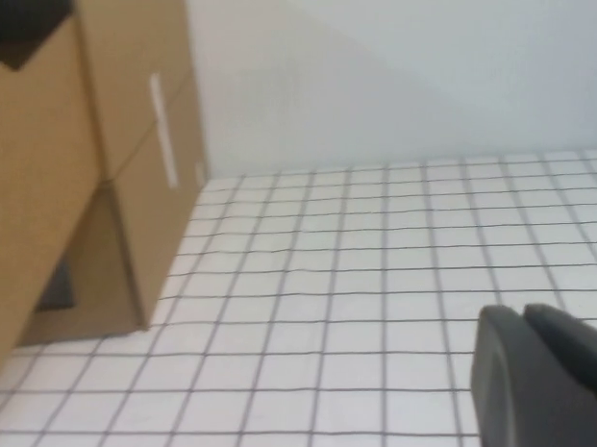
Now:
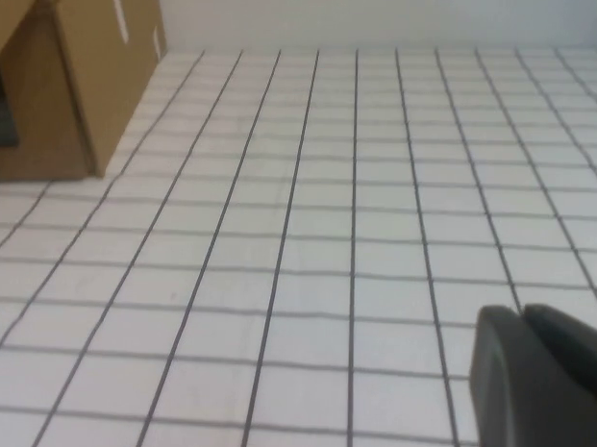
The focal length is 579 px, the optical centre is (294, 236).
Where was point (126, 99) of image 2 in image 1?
[170, 242]
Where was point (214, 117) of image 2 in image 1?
[252, 252]
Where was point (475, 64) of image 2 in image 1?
[503, 175]
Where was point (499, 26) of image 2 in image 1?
[524, 134]
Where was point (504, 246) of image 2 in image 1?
hidden
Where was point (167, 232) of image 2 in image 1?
[210, 390]
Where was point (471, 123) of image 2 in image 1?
[502, 246]
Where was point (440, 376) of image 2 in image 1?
out of view
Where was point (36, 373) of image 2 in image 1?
out of view
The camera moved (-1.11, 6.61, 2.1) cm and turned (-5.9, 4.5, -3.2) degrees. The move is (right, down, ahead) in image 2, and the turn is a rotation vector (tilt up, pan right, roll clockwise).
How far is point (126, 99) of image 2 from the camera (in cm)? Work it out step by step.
Same point in image 1: (170, 242)
Lens distortion: small
With the camera's turn undone = (170, 242) rotated by (5.9, -4.5, 3.2) degrees = (122, 173)
Shift in y = 173 - 99 = 74 px
Pixels from centre = 173 - 236 = -63 px
Depth = (focal length * move down - pixels from centre * move ahead) / shift = (579 * 6.61 - (-63) * 2.1) / 74 = (3827.19 - (-132.3)) / 74 = 3959.49 / 74 = 53.5 cm
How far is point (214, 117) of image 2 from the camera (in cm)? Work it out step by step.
Same point in image 1: (252, 252)
Lens distortion: small
With the camera's turn undone = (252, 252) rotated by (5.9, -4.5, 3.2) degrees = (207, 188)
Shift in y = 188 - 117 = 71 px
Pixels from centre = 188 - 236 = -48 px
Depth = (focal length * move down - pixels from centre * move ahead) / shift = (579 * 6.61 - (-48) * 2.1) / 71 = (3827.19 - (-100.8)) / 71 = 3927.99 / 71 = 55.3 cm
